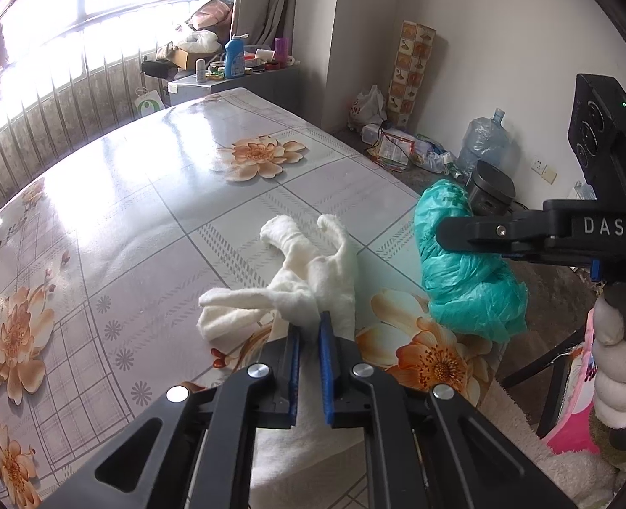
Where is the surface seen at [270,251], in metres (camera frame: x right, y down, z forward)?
(-0.030, -0.002, 0.186)

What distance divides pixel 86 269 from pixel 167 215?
3.54 inches

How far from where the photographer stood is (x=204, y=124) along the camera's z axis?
32.6cm

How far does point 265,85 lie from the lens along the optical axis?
0.979 meters

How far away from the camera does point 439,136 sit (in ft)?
4.739

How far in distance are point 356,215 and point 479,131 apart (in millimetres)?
1364

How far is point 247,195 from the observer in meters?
0.224

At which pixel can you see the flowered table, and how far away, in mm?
[137,212], 201 mm

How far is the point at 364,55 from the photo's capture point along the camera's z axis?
3.801ft

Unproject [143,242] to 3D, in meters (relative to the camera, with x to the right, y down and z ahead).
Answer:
(-0.139, -0.011, 0.179)

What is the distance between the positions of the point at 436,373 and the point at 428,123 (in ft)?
5.801

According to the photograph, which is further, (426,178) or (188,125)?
(426,178)

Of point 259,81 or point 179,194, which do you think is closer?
point 179,194

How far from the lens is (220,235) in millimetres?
191

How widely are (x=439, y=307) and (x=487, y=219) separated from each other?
0.054m

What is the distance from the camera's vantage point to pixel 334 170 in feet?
0.871

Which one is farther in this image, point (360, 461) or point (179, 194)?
point (179, 194)

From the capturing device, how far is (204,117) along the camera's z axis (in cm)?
34.3
